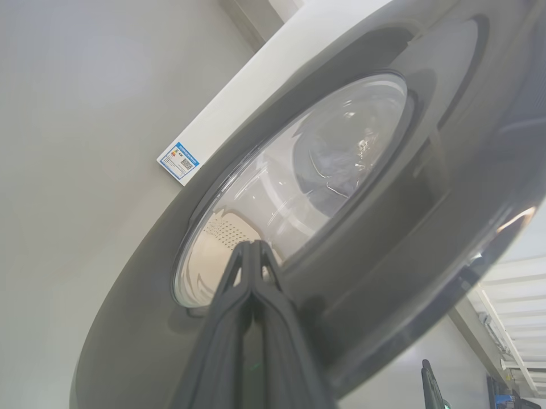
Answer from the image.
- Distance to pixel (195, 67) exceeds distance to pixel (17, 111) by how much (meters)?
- About 0.337 metres
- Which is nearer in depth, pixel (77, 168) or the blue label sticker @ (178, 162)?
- Pixel (77, 168)
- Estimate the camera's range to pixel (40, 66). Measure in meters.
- About 0.555 metres
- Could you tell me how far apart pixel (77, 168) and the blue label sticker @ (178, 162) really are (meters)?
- About 0.210 metres
